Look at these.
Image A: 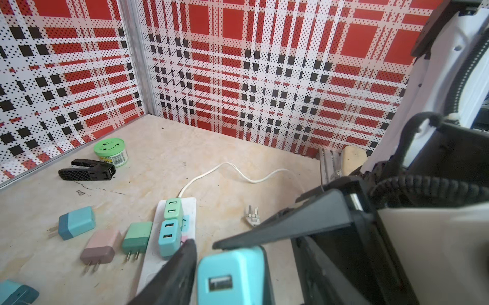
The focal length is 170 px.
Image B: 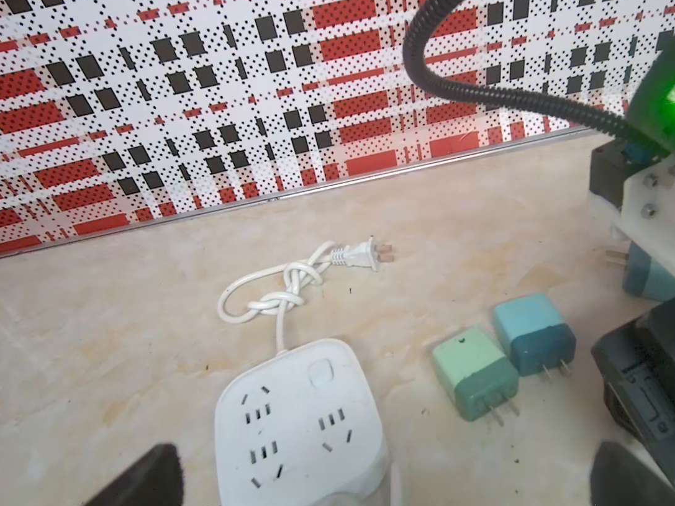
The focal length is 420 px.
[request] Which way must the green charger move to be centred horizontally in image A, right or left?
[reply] Right.
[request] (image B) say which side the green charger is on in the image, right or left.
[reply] Right.
